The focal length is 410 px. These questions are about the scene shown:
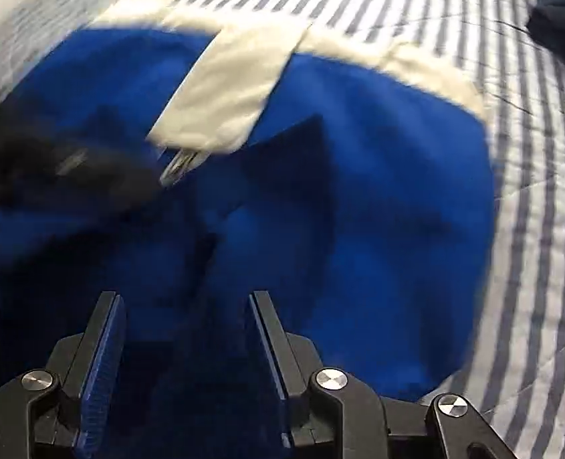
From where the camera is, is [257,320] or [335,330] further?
[335,330]

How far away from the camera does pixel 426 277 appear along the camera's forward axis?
173mm

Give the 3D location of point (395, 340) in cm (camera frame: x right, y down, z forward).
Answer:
(5.0, 4.7, 16.7)

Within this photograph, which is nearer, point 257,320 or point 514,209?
point 257,320

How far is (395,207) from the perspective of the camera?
0.611 feet

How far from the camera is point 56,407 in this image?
6.6 cm

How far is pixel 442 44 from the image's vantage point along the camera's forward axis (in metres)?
0.335

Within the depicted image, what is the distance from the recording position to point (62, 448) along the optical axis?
0.058 metres

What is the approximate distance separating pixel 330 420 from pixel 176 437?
106 millimetres

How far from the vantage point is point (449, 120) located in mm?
202

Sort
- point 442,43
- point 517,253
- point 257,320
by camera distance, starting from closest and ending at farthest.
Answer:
point 257,320 → point 517,253 → point 442,43

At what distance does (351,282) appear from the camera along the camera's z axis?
0.180 m

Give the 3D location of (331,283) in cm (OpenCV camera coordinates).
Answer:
(2.2, 2.4, 18.0)

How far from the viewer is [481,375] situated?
0.191 m

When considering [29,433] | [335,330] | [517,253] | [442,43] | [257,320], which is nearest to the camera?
[29,433]

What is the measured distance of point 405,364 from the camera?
163 millimetres

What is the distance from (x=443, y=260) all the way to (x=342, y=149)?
7.3 centimetres

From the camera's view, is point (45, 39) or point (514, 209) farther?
point (45, 39)

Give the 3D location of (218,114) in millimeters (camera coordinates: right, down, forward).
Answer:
(-35, -65, 225)

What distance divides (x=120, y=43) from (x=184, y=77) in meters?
0.059

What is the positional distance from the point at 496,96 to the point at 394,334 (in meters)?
0.238

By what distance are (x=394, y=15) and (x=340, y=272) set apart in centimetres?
30.1

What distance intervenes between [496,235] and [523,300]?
0.044 m
